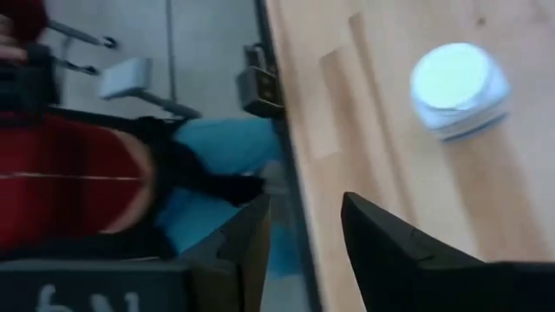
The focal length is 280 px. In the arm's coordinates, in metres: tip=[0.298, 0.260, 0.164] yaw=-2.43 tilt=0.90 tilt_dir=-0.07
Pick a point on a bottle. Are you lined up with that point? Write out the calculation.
Bottle: pixel (457, 91)
Going straight down, the gripper lands at: (429, 214)
Gap right in the picture ~ 0.043 m
Gap up in the picture ~ 0.063 m
Picture right, in the arm's axes = (cos(yaw), sin(yaw)) = (cos(-2.43), sin(-2.43)) = (-0.757, -0.653)
Picture up, in the arm's axes = (-sin(yaw), cos(yaw)) = (0.653, -0.757)
Move = gap right * picture right + gap up * picture up = 0.043 * (-0.757, -0.653) + 0.063 * (0.653, -0.757) = (0.009, -0.076) m
Target = tip + move = (0.298, 0.260) + (0.009, -0.076) = (0.307, 0.184) m
Distance to move = sqrt(0.009**2 + (-0.076)**2) = 0.077 m
Lined up (within 0.02 m)? 0.077 >= 0.02, so no
